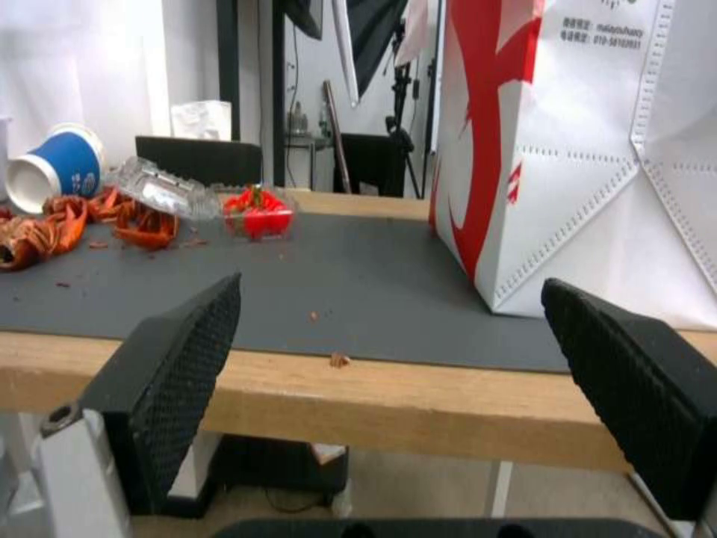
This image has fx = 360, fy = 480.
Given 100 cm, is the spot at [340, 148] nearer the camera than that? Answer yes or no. No.
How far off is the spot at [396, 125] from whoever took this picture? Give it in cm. Around 194.9 cm.
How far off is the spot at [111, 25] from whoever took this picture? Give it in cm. About 78.0 cm.
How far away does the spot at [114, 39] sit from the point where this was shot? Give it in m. It's 0.778 m away.
